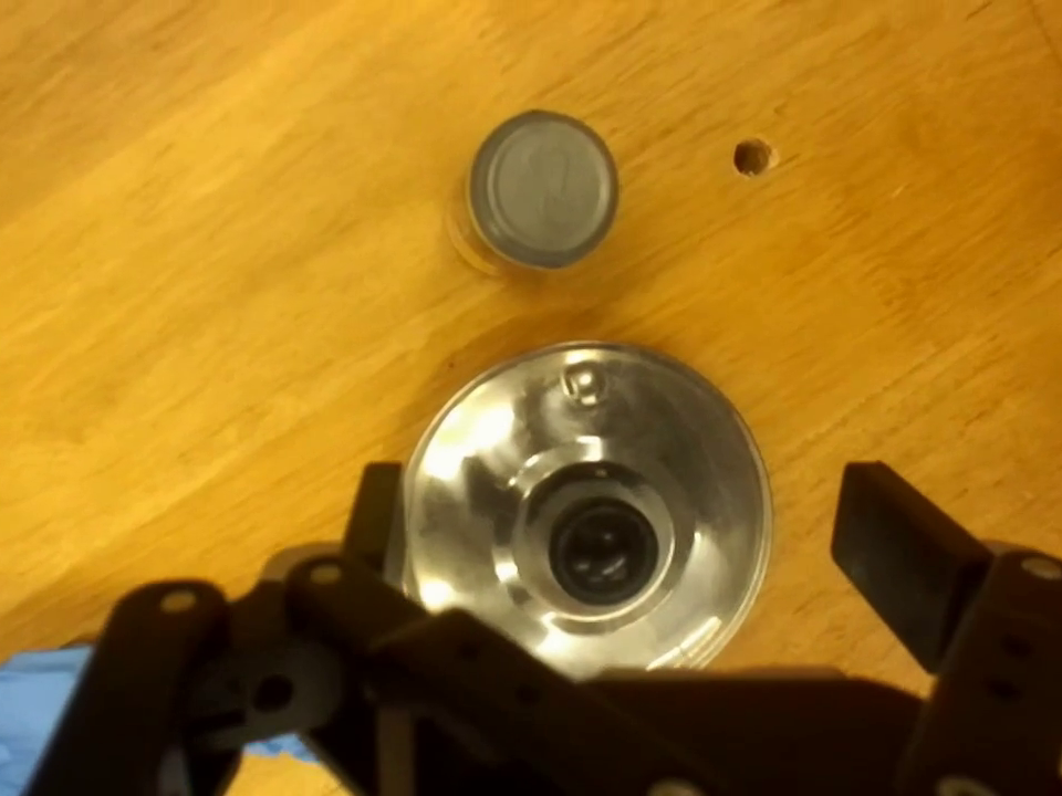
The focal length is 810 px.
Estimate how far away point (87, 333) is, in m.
0.200
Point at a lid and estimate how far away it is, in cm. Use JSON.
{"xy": [592, 515], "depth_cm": 18.4}
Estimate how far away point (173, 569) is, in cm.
20.9
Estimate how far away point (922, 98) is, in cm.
20.6
